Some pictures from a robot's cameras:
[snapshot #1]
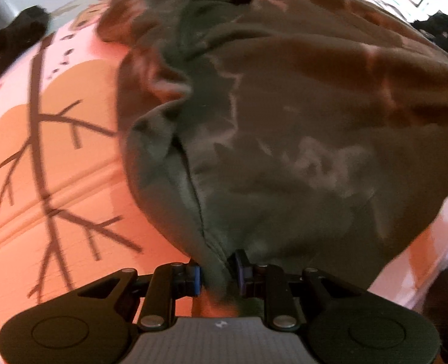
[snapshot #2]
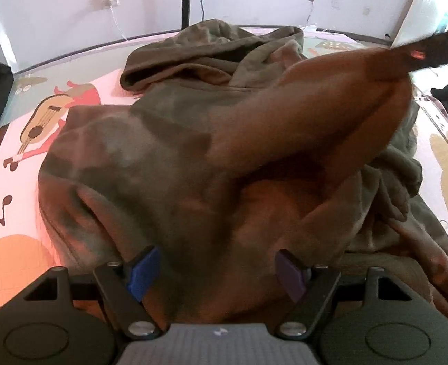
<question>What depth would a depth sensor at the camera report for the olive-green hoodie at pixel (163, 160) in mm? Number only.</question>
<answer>235</answer>
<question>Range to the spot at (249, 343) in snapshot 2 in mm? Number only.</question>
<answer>51</answer>
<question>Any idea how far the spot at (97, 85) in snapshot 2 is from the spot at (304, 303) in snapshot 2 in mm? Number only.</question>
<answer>406</answer>
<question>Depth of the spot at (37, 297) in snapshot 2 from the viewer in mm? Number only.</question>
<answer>65</answer>
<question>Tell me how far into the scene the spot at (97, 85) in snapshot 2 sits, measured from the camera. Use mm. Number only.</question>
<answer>351</answer>
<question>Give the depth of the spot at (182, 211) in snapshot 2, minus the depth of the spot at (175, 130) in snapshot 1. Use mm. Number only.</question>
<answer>40</answer>
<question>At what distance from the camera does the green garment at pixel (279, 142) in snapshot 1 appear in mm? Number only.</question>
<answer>167</answer>
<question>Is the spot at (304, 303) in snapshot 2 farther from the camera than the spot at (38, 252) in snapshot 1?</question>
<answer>no</answer>
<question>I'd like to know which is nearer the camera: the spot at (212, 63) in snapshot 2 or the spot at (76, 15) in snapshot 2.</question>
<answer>spot at (212, 63) in snapshot 2</answer>
